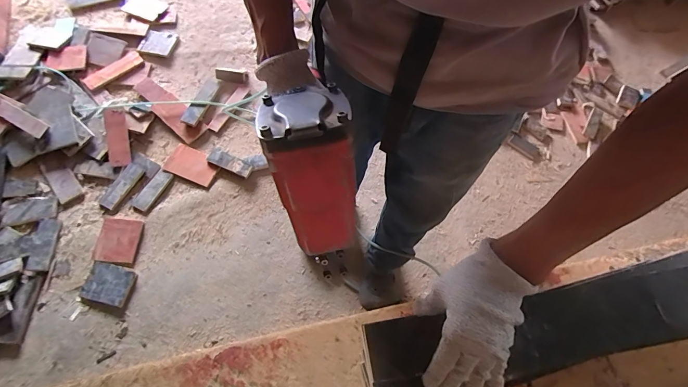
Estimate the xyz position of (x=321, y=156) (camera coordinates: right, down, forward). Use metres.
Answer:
(-0.017, -0.028, 0.264)

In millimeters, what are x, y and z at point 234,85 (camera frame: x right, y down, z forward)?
(-505, -498, 1604)

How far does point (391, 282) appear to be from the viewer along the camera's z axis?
47.30 inches

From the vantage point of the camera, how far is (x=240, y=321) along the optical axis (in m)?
1.143

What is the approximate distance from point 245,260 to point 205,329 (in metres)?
0.251

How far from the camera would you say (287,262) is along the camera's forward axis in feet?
4.071

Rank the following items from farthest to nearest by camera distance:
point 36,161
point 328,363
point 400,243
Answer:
point 36,161 > point 400,243 > point 328,363

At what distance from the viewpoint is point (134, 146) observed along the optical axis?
56.26 inches

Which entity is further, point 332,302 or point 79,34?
point 79,34

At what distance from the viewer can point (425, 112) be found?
1.593ft

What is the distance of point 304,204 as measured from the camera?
30.3 centimetres

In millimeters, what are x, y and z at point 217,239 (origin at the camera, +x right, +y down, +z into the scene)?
(-465, 170, 1282)

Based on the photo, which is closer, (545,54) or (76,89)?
(545,54)

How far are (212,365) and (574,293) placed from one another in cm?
53.1

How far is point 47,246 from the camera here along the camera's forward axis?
1.198m

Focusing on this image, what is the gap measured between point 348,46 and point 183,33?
64.65 inches

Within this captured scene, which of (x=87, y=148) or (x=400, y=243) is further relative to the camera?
(x=87, y=148)

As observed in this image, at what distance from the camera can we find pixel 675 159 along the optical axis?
289mm

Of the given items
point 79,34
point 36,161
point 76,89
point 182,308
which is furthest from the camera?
point 79,34

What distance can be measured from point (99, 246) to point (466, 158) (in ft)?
4.054

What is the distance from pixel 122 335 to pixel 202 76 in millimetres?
1117

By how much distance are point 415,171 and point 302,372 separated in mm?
386

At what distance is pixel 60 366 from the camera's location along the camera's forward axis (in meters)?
1.069
